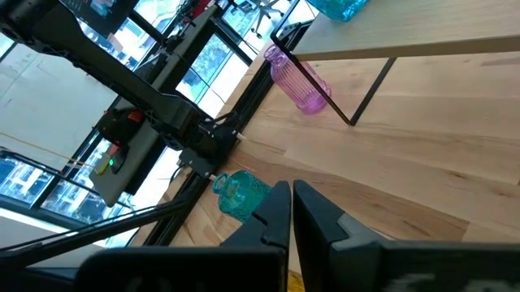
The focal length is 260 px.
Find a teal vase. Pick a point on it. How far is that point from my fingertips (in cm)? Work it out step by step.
Where the fingertips would meet: pixel (290, 190), depth ≈ 10.9 cm
Teal vase: pixel (242, 191), depth ≈ 33.9 cm
Ahead = object depth − fingertip depth = 33.9 − 10.9 = 23.0 cm
Right of the fingertips ≈ -3.9 cm
Down from the fingertips ≈ 4.0 cm
Total distance = √(ahead² + right² + down²) = √(23.0² + (-3.9)² + 4.0²) = 23.7 cm
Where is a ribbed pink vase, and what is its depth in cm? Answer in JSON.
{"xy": [288, 76], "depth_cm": 42.0}
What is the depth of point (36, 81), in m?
2.277
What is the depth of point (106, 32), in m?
1.087
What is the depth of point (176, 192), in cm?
62.2
